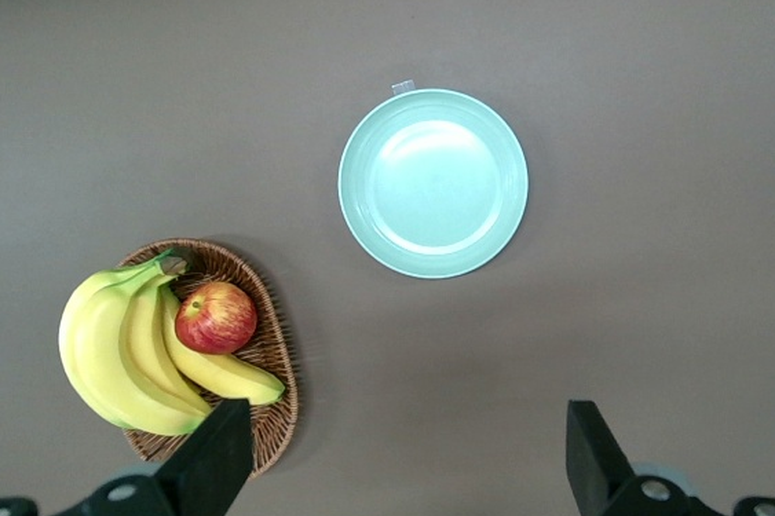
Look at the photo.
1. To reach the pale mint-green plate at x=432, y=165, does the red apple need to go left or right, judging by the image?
right
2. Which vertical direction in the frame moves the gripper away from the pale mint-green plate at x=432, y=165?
down
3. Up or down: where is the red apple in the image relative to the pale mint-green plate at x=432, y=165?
down
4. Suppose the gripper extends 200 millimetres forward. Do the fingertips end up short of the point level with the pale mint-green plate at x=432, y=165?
yep
